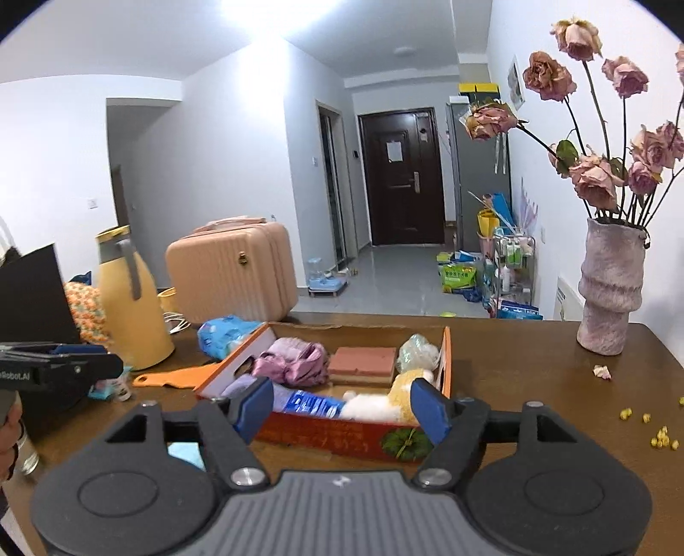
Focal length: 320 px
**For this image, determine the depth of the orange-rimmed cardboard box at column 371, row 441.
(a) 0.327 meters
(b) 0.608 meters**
a

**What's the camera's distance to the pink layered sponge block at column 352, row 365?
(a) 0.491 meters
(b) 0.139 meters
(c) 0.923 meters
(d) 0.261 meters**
a

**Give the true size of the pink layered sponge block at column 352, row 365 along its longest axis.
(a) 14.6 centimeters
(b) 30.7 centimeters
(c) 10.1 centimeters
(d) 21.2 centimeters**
c

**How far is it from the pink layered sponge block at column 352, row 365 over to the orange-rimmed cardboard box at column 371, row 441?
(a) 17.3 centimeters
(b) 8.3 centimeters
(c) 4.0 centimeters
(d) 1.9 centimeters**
a

